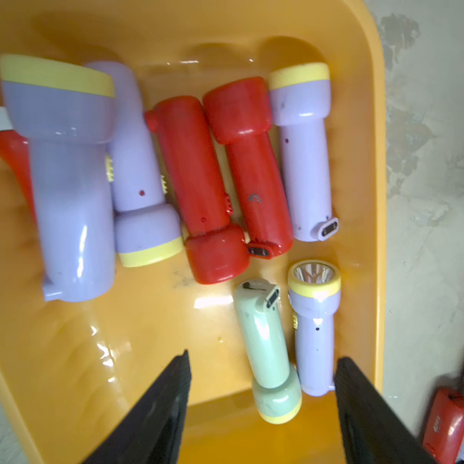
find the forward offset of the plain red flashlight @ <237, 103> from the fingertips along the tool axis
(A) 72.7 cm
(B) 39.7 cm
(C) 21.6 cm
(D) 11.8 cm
D

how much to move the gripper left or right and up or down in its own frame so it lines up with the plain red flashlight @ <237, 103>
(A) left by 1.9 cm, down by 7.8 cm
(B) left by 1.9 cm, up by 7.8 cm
B

